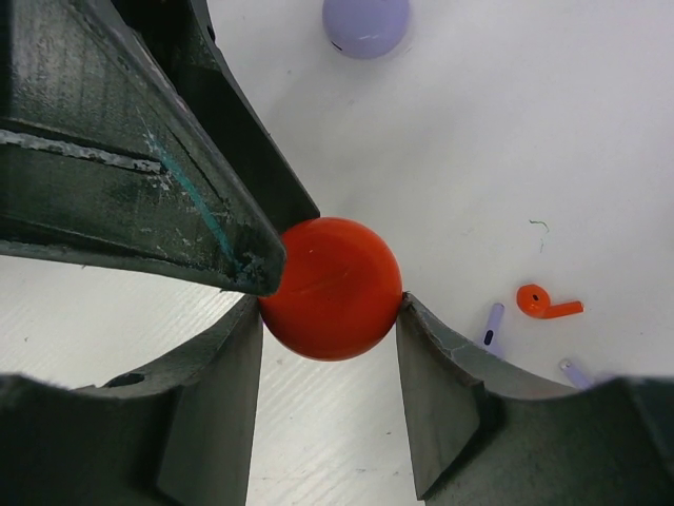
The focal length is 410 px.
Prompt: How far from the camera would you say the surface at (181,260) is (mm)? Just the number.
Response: 93

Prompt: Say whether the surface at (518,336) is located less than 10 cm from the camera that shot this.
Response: No

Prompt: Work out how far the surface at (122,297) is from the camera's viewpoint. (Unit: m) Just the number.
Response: 0.249

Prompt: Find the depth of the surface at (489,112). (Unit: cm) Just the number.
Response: 22.5

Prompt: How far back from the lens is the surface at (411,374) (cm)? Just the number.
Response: 11.3

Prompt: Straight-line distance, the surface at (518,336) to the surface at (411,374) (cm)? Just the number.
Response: 12.4

